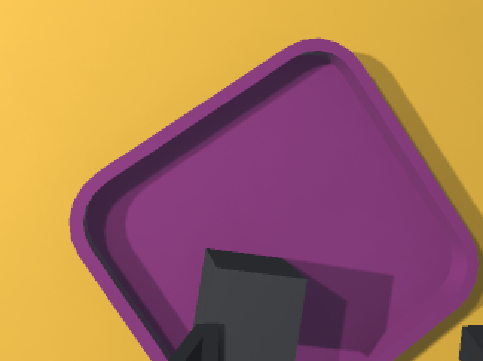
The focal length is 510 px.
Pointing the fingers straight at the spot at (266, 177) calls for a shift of 0.8 cm to the left and 0.4 cm up.
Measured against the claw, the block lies left.
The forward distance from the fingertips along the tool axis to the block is 5.7 cm.
